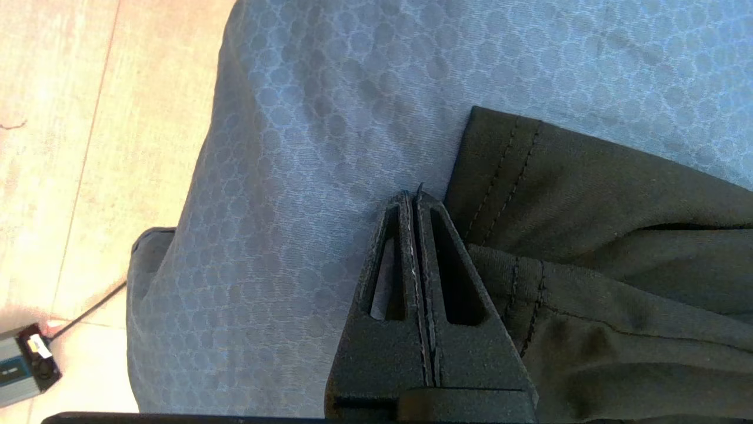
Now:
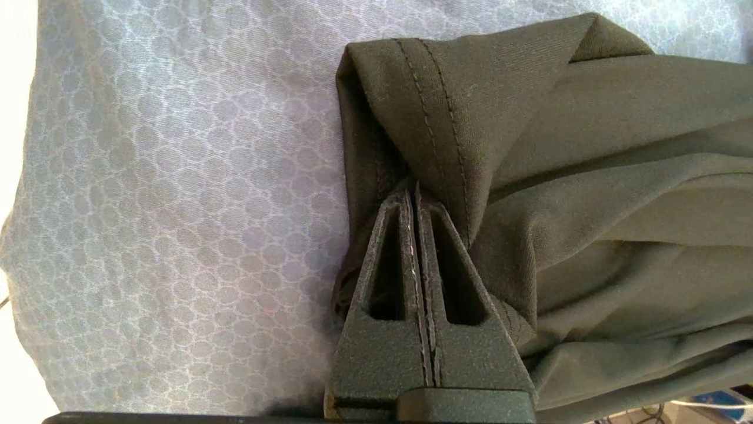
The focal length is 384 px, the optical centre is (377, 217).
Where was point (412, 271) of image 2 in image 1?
on the gripper
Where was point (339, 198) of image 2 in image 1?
hidden
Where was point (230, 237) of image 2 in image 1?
hidden
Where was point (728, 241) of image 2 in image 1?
out of view
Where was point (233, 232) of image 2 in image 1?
hidden
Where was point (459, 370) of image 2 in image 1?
on the gripper
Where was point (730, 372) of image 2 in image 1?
out of view
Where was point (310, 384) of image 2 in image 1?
out of view
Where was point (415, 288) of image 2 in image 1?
on the gripper
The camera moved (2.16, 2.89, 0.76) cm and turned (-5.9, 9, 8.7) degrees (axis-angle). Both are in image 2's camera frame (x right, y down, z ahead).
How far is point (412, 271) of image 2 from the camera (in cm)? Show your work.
Same point in image 1: it moves with the camera, so can't triangulate
Depth: about 9.1 cm
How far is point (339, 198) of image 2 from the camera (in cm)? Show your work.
Same point in image 1: hidden, so can't triangulate
Depth: about 12.5 cm
